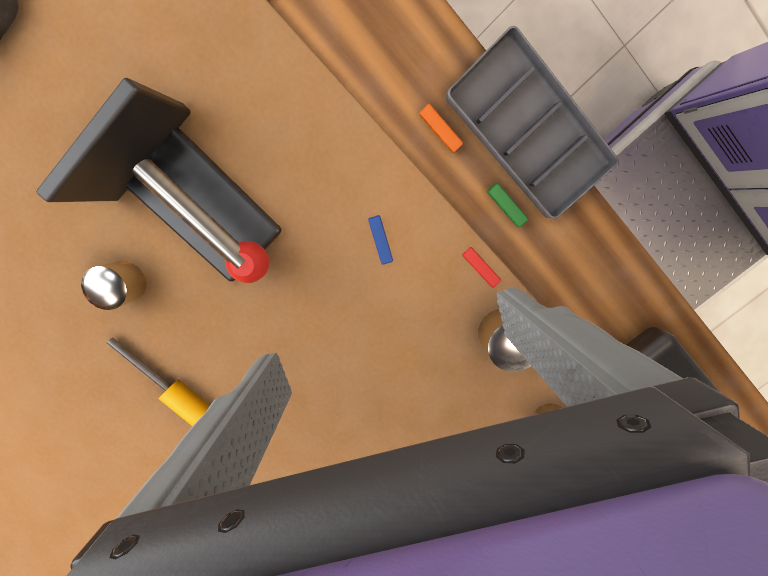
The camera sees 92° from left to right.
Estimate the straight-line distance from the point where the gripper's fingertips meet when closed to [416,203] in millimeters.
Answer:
220

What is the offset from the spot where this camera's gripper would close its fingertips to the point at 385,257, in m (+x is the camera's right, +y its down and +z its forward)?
(-0.002, -0.059, 0.198)

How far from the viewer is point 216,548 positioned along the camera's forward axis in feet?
0.20

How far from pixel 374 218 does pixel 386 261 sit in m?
0.04

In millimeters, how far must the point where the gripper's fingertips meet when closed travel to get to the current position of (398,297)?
211

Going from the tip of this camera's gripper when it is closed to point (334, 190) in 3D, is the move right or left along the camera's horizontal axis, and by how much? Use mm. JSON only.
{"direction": "left", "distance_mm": 53}

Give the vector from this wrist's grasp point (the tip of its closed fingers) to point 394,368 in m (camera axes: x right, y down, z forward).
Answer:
(0.008, 0.062, 0.230)

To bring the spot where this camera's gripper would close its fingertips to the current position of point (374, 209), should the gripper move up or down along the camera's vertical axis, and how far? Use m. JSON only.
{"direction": "up", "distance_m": 0.107}

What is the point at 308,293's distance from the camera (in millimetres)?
393

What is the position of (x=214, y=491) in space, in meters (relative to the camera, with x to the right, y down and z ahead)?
(-0.050, 0.060, 0.110)

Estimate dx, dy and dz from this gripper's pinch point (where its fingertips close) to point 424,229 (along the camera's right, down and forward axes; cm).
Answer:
(3.8, -8.8, 19.3)

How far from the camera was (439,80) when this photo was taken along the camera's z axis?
34.8 cm

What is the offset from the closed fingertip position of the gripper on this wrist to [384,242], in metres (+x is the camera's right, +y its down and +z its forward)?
(-0.003, -0.074, 0.194)

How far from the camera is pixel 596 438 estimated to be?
0.06 metres

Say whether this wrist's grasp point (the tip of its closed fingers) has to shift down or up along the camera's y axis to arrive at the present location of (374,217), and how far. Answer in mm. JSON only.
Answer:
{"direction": "up", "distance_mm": 99}

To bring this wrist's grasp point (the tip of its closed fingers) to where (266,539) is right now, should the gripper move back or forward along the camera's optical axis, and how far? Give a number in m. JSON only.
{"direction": "back", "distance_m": 0.124}

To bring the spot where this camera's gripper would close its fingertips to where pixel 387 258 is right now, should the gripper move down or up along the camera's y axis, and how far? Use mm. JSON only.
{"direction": "up", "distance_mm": 58}

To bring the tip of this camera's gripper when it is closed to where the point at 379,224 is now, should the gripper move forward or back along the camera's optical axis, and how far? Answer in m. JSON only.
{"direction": "forward", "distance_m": 0.190}
